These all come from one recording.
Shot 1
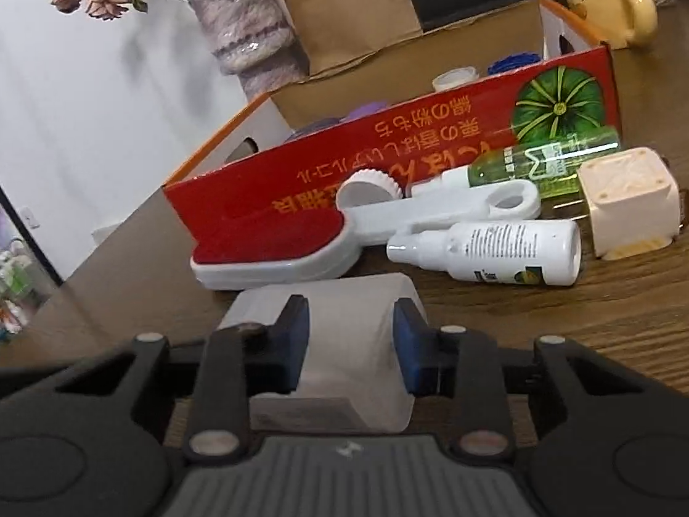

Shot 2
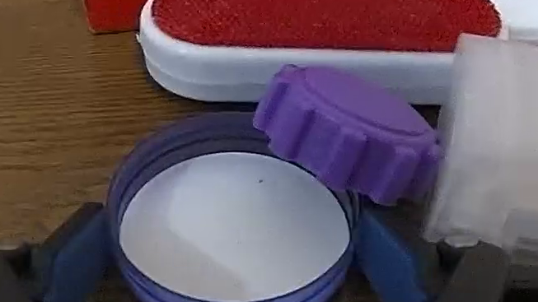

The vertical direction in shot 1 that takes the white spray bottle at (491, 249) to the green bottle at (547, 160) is up.
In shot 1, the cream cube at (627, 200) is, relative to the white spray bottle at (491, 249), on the right.
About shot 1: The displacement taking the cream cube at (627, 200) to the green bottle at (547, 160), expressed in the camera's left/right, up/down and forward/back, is 1cm to the left, 2cm up and 6cm forward.
